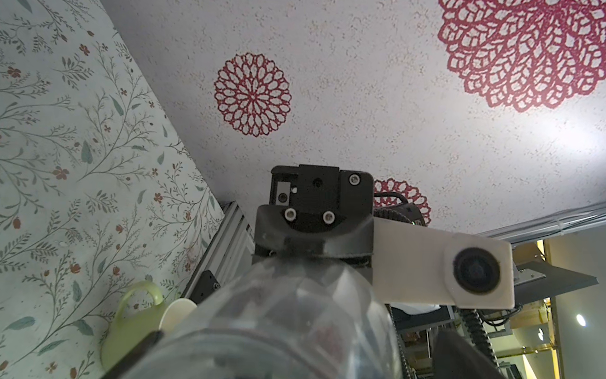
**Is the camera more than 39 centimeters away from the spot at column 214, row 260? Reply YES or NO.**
YES

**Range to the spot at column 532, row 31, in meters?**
0.528 meters

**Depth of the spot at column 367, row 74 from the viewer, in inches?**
23.7 inches

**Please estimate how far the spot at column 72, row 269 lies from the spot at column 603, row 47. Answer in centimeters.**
89.0 centimeters

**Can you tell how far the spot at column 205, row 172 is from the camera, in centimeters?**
75.3 centimeters

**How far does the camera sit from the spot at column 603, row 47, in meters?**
0.527 meters

